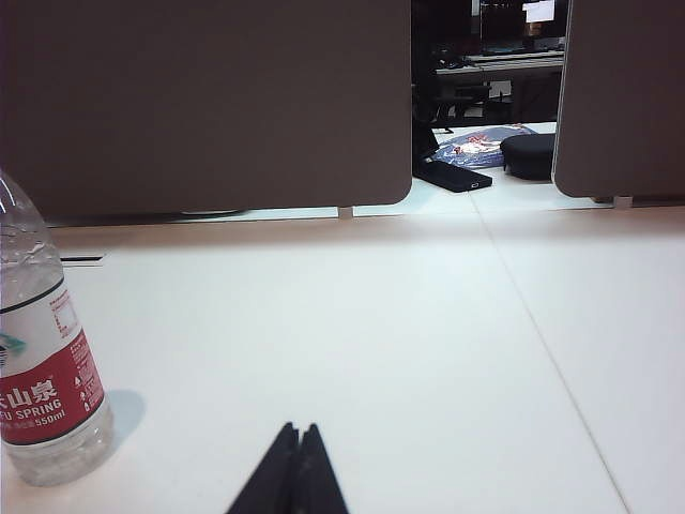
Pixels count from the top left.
Quick one: depth of the bottle at 43,365, in mm? Return JSON.
Answer: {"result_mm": 281}
Quick one: depth of point 52,265, in mm? Return JSON.
Answer: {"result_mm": 282}
Quick one: depth of point 638,401, in mm? Return JSON.
Answer: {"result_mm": 348}
Quick one: depth of the black case at 530,153, in mm? Return JSON.
Answer: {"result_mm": 838}
Quick one: depth of point 181,466, in mm? Return JSON.
Answer: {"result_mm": 321}
Quick one: depth of point 6,423, in mm? Return JSON.
Answer: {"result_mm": 289}
How far is point 119,267 from me, looking through this camera, in mm? Return JSON.
Answer: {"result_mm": 626}
Can you tell how far point 225,74 is from the camera, in mm? Return JSON.
Answer: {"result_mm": 639}
